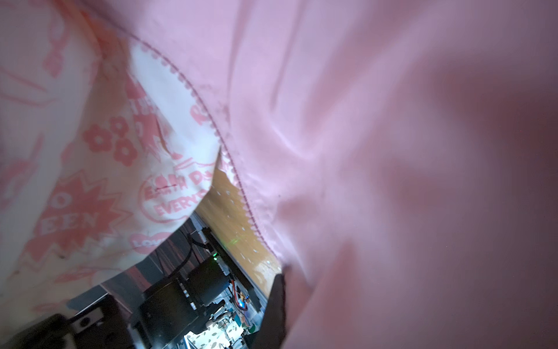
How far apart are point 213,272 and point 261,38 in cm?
37.5

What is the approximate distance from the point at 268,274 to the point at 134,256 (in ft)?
0.36

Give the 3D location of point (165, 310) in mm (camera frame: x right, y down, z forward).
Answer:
(-183, 199, 300)

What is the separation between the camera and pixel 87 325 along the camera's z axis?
0.14 meters

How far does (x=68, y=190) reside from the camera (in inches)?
4.10

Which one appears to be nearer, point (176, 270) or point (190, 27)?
point (190, 27)

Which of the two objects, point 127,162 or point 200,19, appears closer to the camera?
point 200,19

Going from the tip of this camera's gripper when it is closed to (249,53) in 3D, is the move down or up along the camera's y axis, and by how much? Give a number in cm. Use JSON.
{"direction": "up", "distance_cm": 8.1}

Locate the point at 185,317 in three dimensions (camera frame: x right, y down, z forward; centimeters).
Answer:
(-15.5, 21.3, 30.5)

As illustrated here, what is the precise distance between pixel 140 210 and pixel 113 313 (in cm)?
10.1

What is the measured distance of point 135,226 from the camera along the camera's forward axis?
12.4 centimetres

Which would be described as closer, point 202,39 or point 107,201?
point 202,39

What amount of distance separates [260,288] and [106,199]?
0.21 meters

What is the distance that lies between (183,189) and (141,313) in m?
0.29

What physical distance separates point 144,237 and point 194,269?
0.863 ft

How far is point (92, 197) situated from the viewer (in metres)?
0.11

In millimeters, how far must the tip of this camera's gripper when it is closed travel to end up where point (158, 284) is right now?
331

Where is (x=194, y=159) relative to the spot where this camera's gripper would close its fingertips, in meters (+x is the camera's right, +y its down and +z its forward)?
(-0.053, -0.058, 0.022)

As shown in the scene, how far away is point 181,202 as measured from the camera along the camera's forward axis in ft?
0.44

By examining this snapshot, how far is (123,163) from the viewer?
11.7 cm

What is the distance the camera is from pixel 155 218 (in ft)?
0.42

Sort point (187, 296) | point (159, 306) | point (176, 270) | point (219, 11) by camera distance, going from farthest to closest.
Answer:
point (176, 270) → point (187, 296) → point (159, 306) → point (219, 11)

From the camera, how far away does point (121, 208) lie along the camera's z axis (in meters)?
0.12

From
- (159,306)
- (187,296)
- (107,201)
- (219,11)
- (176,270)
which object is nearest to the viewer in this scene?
(219,11)

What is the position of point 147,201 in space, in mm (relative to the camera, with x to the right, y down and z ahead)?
(-87, 17, 124)

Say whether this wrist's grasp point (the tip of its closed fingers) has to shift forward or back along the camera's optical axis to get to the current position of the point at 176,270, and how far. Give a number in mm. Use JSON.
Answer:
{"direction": "forward", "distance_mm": 255}

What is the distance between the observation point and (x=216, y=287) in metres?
0.34
